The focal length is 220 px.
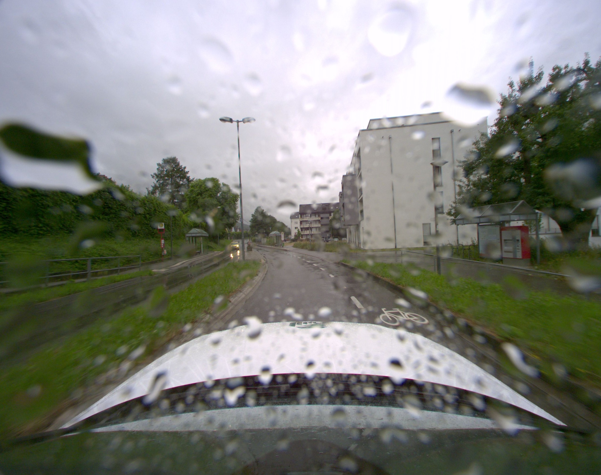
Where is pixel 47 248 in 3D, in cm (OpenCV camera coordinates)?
(-1173, 54, 1027)

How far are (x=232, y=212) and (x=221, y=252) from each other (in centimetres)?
2095

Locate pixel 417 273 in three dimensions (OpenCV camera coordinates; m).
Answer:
(3.51, 1.15, 7.01)

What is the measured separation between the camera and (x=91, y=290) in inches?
304

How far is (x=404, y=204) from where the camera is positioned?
24.8 m

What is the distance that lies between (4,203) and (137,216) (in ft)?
31.8

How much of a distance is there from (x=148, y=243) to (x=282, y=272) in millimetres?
16089

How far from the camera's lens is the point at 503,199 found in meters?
11.7

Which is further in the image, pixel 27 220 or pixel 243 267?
pixel 27 220

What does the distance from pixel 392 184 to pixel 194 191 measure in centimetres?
4096

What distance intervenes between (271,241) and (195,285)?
155 feet

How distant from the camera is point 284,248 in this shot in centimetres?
3627

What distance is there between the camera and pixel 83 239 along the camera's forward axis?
13353 mm

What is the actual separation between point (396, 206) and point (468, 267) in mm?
15063

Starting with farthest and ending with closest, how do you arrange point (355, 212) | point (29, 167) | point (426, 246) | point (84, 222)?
point (355, 212) → point (426, 246) → point (84, 222) → point (29, 167)

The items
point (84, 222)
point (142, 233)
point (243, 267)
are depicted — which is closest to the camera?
point (243, 267)

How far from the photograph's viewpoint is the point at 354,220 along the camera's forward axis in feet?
101

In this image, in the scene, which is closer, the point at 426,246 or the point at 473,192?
the point at 473,192

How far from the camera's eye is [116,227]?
55.3 feet

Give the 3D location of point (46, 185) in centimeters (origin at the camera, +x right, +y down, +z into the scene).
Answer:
(-1310, -253, 1139)

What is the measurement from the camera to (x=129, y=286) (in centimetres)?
978

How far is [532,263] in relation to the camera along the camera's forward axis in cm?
1080

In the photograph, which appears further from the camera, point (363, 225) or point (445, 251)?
point (363, 225)
